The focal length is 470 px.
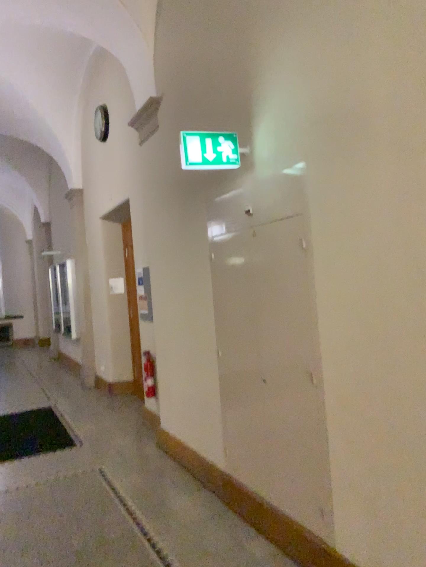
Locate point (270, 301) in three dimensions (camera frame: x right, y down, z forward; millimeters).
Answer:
(345, 141, 2758)

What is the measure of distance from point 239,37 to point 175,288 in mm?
2002

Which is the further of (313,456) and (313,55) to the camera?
(313,456)

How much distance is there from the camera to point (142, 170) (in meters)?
4.75

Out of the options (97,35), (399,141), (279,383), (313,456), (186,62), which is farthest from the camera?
(97,35)

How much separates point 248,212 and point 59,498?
2713mm

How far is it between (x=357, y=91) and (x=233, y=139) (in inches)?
38.3

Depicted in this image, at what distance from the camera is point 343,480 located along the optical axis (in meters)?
2.28

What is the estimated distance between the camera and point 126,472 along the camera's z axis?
13.7 ft

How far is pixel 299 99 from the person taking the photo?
2.41 m

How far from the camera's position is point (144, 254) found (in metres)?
4.95

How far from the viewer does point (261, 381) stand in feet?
9.50

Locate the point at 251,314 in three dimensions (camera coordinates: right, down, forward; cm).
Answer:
(24, 24, 297)

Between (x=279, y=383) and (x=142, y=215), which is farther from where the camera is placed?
(x=142, y=215)

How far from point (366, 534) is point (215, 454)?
1580 millimetres

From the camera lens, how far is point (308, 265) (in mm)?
2432

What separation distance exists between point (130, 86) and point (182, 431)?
3338mm

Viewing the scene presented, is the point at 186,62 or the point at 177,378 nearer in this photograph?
the point at 186,62

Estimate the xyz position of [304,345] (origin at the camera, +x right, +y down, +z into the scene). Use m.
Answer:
(0.49, 0.37, 2.52)

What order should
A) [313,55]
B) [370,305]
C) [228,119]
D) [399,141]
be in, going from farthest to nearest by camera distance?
[228,119], [313,55], [370,305], [399,141]

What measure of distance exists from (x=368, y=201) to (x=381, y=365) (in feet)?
2.33

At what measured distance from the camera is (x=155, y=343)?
15.2ft

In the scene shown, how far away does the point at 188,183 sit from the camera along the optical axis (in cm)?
374
